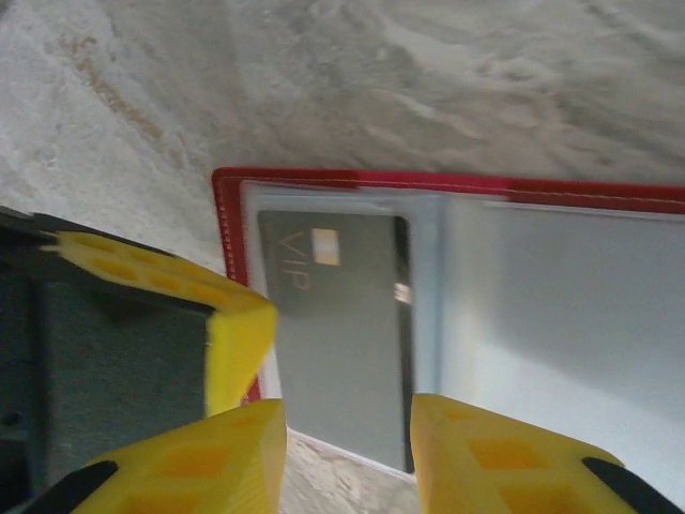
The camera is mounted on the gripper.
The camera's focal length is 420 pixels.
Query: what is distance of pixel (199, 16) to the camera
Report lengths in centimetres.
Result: around 13.8 cm
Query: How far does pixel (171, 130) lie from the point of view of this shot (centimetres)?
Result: around 16.2 cm
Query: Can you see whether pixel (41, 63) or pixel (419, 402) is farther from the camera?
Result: pixel (41, 63)
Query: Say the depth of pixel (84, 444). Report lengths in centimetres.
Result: around 8.8 cm
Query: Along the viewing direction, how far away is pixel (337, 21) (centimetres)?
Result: around 11.4 cm
